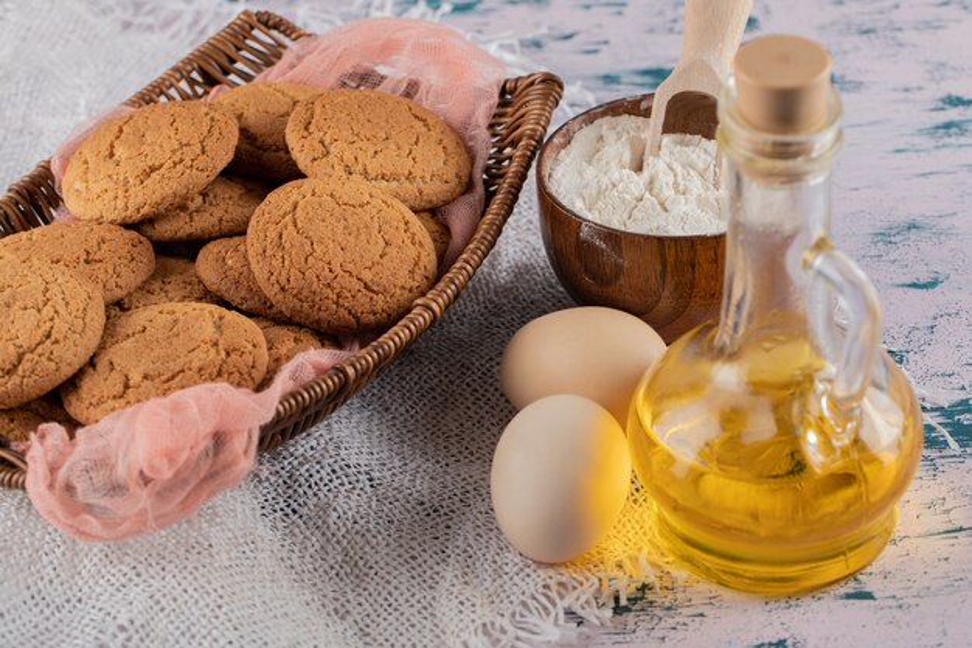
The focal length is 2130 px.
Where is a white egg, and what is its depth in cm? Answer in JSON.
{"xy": [559, 477], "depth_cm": 69.1}
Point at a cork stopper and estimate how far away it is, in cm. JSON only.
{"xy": [783, 84], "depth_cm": 60.0}
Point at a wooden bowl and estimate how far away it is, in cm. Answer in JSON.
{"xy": [628, 255], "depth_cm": 76.6}
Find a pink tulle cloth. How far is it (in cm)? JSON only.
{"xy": [227, 420], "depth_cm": 68.8}
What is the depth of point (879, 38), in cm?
101.7
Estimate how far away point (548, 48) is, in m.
1.027
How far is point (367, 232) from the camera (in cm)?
76.0
